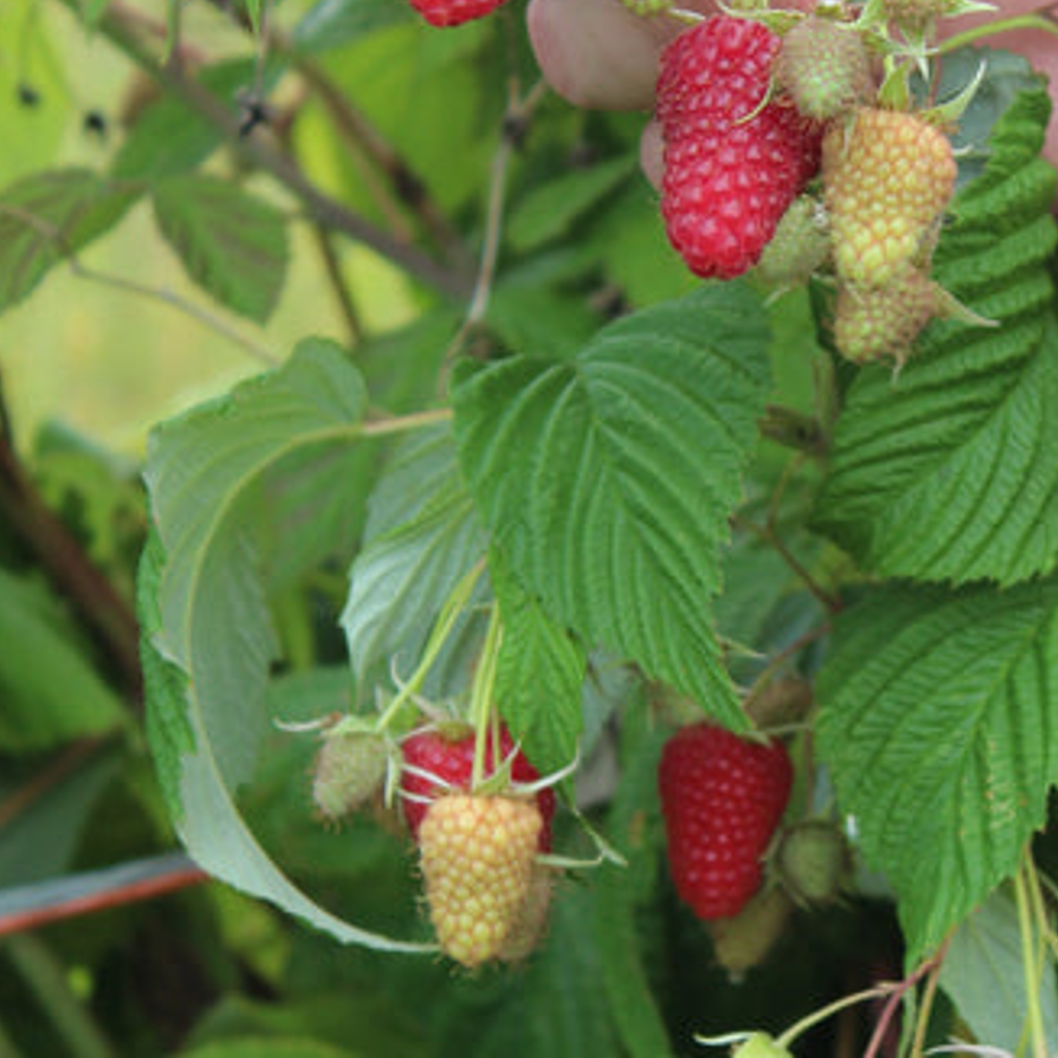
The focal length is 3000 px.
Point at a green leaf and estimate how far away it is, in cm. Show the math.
Location: (228, 606)
Endpoints: (221, 878), (241, 386)
Apparent size = sqrt((241 - 221)^2 + (878 - 386)^2) = 492 px
True size: about 7.2 cm
Distance = focal length * true size / apparent size = 3000 * 7.2 / 492 = 43.9 cm
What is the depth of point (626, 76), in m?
0.483
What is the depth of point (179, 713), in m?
0.414
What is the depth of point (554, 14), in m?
0.479
